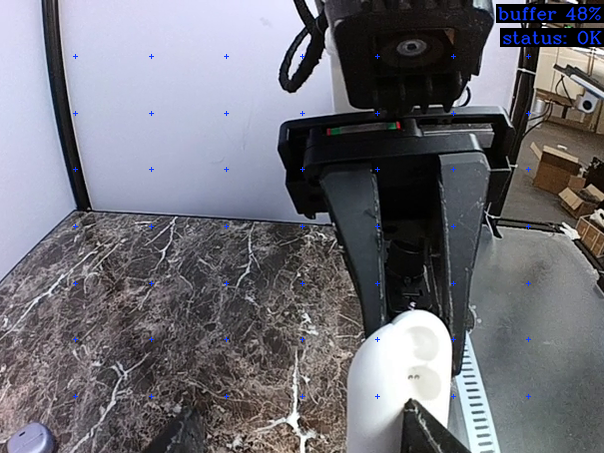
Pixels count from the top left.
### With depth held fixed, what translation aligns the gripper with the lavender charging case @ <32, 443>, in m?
left: 0.289 / down: 0.217

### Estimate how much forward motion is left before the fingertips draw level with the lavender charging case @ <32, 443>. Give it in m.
0.075

